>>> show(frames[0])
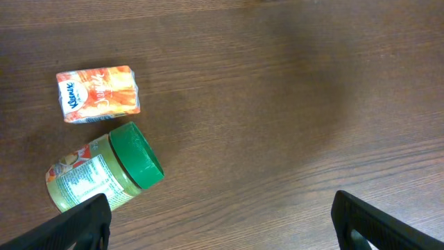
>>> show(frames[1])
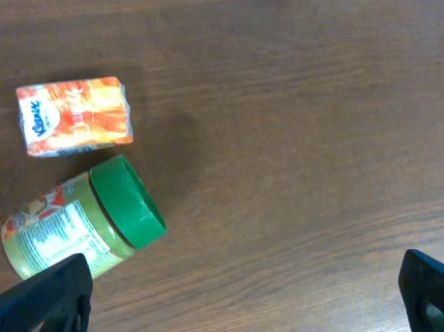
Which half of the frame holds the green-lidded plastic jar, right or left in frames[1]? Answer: left
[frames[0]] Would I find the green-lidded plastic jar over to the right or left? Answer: left
